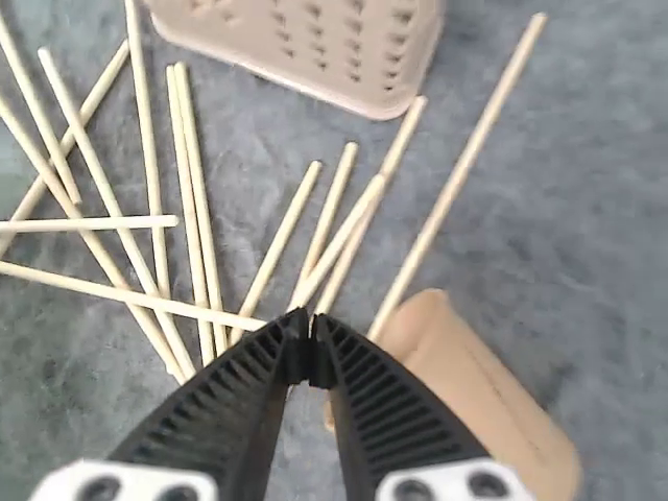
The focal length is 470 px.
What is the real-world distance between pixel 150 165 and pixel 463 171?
16.2 centimetres

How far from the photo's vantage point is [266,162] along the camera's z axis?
246 mm

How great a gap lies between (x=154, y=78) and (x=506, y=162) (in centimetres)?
19.0

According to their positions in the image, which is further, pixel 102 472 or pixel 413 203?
pixel 413 203

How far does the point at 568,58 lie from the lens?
0.810ft

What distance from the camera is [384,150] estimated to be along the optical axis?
9.65 inches

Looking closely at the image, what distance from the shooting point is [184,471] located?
7.6cm

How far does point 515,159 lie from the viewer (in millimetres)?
244

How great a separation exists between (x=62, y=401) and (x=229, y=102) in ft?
0.574

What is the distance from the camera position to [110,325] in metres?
0.241

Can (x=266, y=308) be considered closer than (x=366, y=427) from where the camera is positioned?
No

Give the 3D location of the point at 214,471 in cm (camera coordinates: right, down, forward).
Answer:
(-2.2, 3.7, 7.8)

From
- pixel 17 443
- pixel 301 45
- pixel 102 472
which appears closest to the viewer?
pixel 102 472

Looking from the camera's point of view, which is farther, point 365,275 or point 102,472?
point 365,275

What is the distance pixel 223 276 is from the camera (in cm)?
24.1

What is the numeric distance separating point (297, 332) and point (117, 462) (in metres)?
0.052

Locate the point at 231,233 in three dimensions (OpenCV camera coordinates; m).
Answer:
(-0.059, -0.009, 0.243)

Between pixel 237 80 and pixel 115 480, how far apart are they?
217mm

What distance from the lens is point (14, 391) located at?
0.785 ft

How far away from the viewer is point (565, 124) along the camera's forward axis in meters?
0.245

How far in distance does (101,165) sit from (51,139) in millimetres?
29

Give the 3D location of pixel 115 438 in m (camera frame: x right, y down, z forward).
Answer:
(-0.116, 0.095, 0.238)

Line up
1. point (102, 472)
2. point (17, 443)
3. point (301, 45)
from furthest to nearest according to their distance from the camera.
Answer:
point (17, 443), point (301, 45), point (102, 472)
